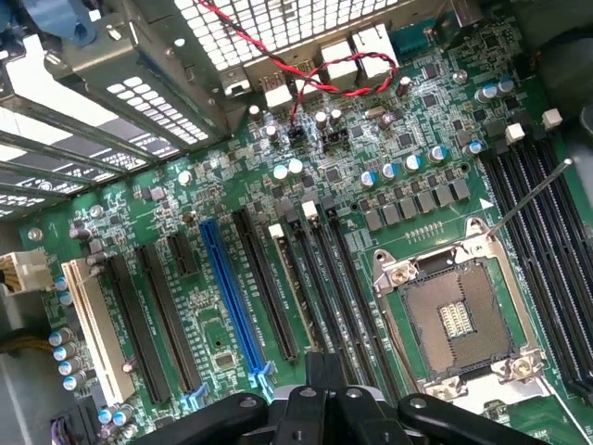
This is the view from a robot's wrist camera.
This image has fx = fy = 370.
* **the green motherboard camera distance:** 21.7 cm
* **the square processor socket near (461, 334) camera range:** 20.7 cm
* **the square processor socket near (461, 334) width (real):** 4.9 cm
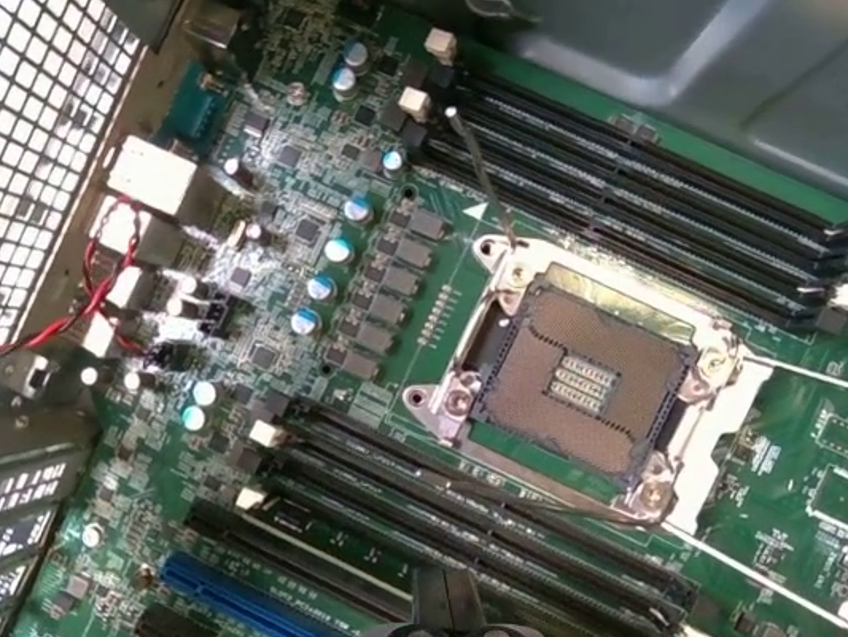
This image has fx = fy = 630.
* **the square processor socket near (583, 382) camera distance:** 20.9 cm
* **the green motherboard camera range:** 20.4 cm
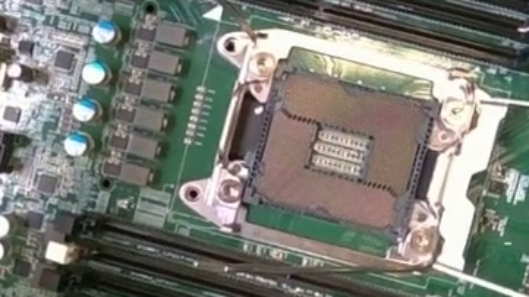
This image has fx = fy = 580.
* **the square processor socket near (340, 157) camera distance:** 20.9 cm
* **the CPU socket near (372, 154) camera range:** 20.7 cm
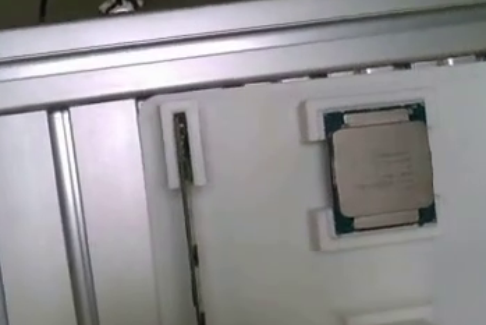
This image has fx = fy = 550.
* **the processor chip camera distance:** 23.3 cm
